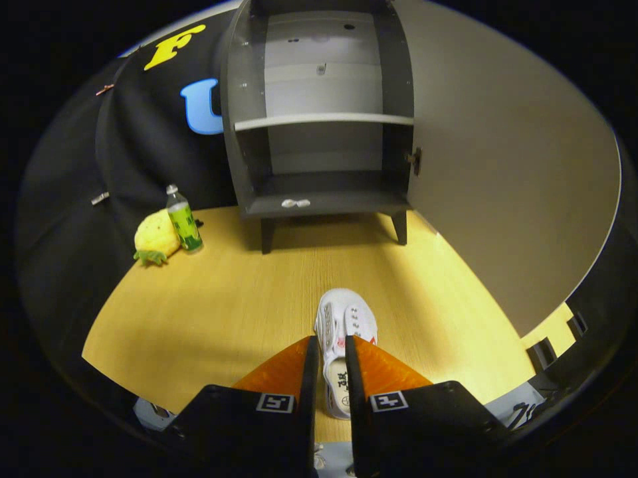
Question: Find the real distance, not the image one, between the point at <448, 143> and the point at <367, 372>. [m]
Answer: It's about 0.323 m.

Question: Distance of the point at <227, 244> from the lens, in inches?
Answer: Its depth is about 21.4 in.

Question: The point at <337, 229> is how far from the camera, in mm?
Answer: The camera is 567 mm from the point at <337, 229>.

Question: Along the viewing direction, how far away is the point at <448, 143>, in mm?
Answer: Roughly 242 mm.

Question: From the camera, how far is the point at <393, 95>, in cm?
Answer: It's about 40.8 cm away.

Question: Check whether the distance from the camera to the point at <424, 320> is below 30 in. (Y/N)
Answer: Y

